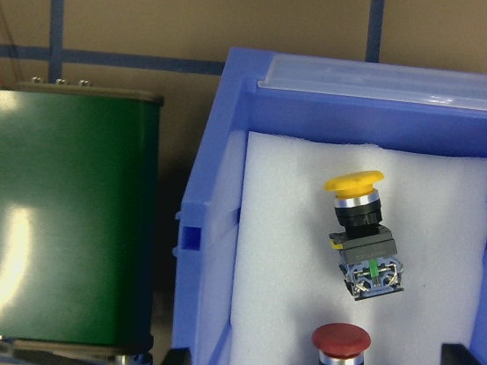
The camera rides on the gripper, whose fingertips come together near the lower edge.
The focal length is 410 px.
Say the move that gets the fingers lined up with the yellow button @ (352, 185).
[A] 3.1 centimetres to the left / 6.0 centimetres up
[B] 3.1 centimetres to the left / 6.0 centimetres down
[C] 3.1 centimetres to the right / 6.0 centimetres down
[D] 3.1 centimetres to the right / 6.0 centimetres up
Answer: [D] 3.1 centimetres to the right / 6.0 centimetres up
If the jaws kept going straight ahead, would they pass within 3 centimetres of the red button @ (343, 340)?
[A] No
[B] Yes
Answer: [A] No
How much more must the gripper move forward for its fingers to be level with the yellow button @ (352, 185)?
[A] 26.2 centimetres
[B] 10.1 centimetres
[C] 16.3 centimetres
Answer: [B] 10.1 centimetres
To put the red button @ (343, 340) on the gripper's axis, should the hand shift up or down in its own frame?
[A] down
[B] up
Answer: [A] down
